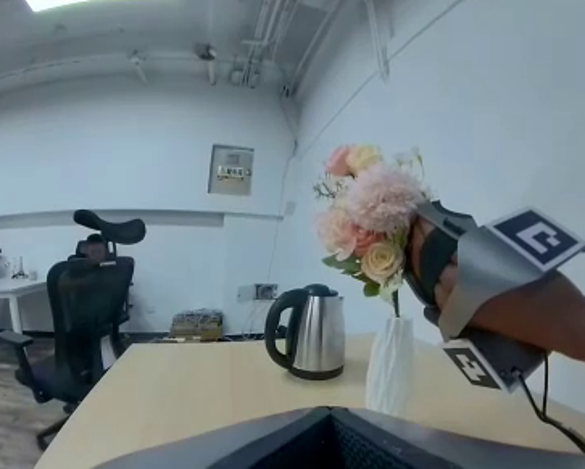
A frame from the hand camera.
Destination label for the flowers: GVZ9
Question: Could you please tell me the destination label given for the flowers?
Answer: The destination label for the flowers is GVZ9.

Question: Who is nearer to the camera, pixel (240, 149) or pixel (521, 237)?
Answer: That's pixel (521, 237).

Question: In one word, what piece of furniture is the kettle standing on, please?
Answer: Table

Question: how far pixel (170, 208) from the white vase at (389, 361)
I need it in metres. No need to be exact.
Answer: They're about 2.7 meters apart.

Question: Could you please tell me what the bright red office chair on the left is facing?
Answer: The office chair on the left is actually black, not bright red, and I can't tell for certain what it is facing.

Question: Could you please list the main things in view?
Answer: Kettle, flowers, vase, table, office chair, gripper

Question: Pixel (527, 355) vs the white vase at (389, 361): is the first one farther from the camera? Answer yes or no.
Answer: No.

Question: What's the depth to pixel (190, 302) in metres? No need to be exact.
Answer: Its depth is about 2.6 meters.

